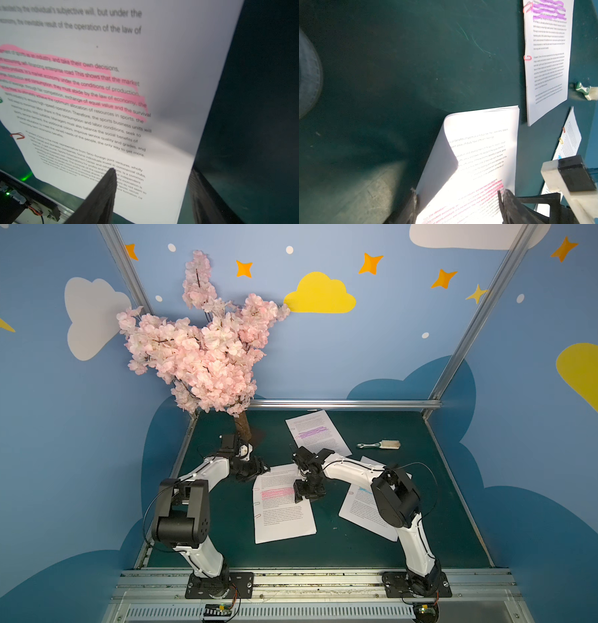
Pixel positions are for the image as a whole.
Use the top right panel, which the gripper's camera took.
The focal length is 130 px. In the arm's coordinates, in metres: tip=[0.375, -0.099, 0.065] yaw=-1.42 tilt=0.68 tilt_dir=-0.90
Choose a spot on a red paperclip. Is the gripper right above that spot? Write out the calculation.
Red paperclip: pixel (527, 58)
Spot straight below the gripper: (432, 165)
Error right in the picture ~ 0.166 m
Error up in the picture ~ 0.128 m
Picture right, in the arm's axes = (cos(yaw), sin(yaw)) = (cos(-1.42), sin(-1.42)) = (0.150, -0.989)
Picture up, in the arm's axes = (-sin(yaw), cos(yaw)) = (0.989, 0.150)
Move = error right * picture right + error up * picture up = 0.166 * (0.150, -0.989) + 0.128 * (0.989, 0.150) = (0.151, -0.145) m
Target = tip + move = (0.375, -0.099) + (0.151, -0.145) = (0.526, -0.244) m
Distance to move = sqrt(0.151**2 + (-0.145)**2) = 0.209 m
Lined up (within 0.02 m)? 0.209 >= 0.02, so no
